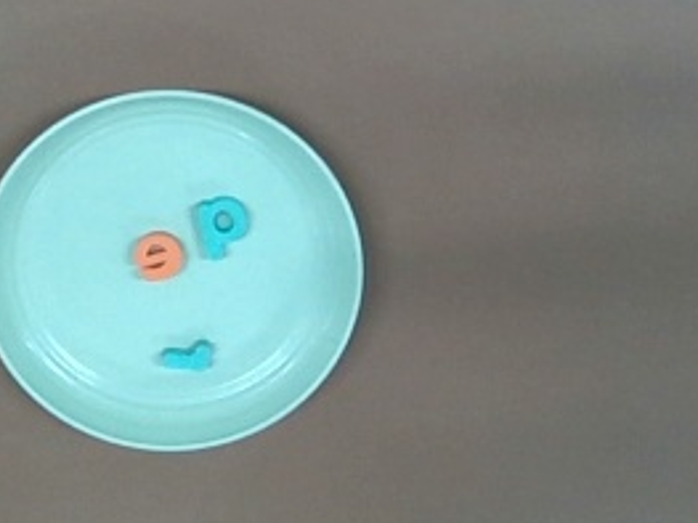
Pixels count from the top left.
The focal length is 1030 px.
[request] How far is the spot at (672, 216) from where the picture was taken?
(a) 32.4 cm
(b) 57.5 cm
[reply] (b) 57.5 cm
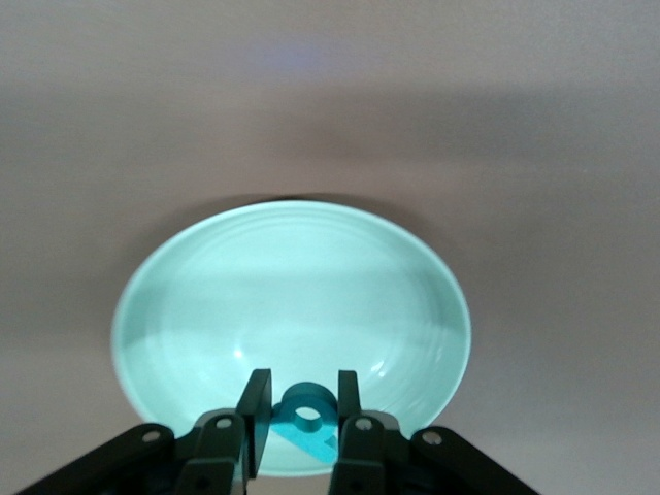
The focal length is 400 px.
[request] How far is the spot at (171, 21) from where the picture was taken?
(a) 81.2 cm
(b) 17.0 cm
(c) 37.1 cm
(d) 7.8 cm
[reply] (b) 17.0 cm
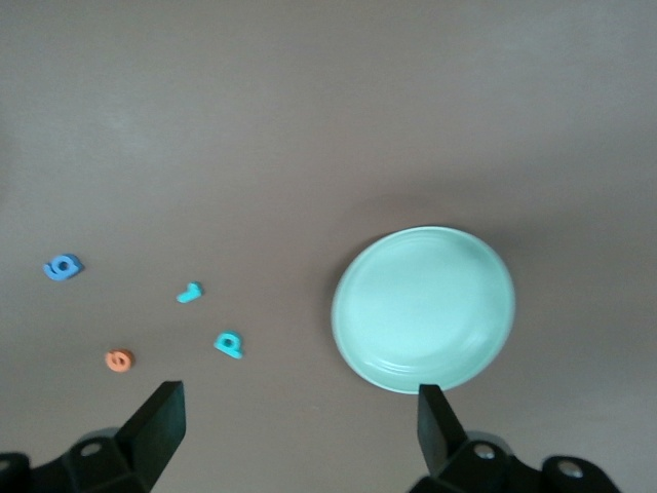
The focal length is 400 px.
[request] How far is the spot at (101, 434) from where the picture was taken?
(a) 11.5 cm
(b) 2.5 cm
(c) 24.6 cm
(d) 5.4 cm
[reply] (a) 11.5 cm
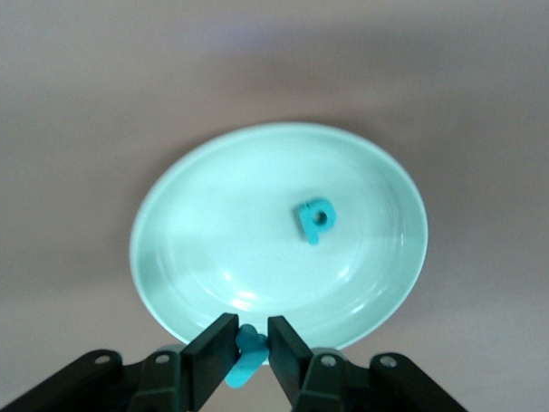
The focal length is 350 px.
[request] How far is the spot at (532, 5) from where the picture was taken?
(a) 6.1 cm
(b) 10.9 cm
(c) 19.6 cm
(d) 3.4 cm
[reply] (c) 19.6 cm
